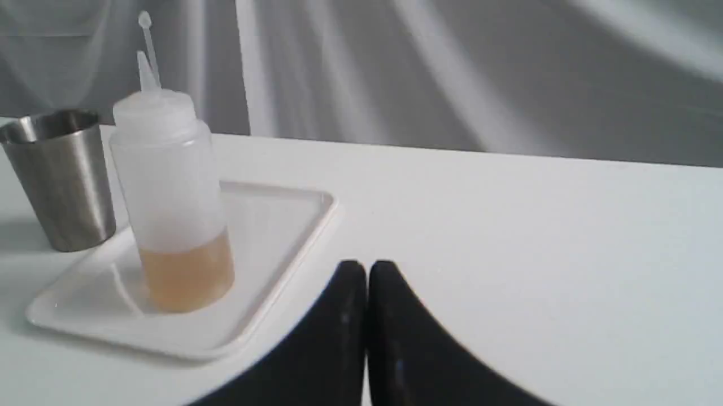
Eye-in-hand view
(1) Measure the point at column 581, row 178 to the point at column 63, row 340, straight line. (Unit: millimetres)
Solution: Roughly 561 mm
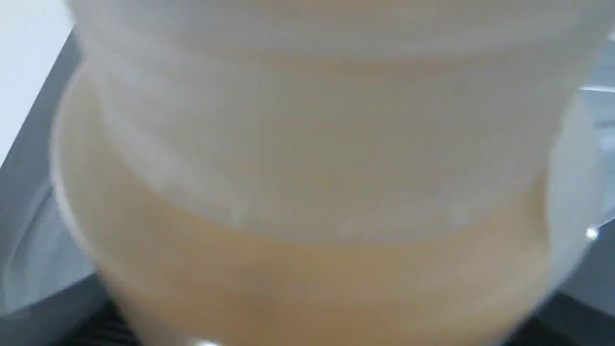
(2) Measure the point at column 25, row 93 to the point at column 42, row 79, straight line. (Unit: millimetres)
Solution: Roughly 22 mm
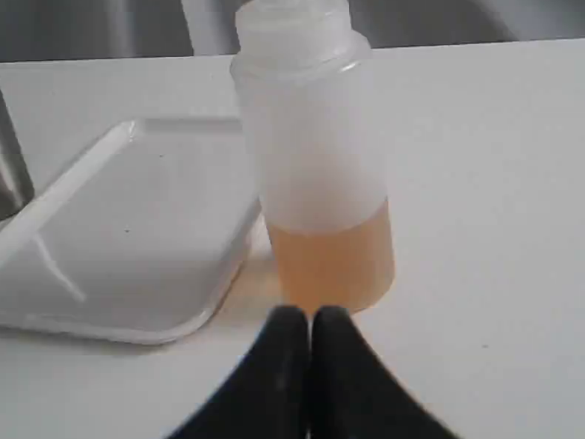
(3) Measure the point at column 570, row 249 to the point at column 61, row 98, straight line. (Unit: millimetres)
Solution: Roughly 527 mm
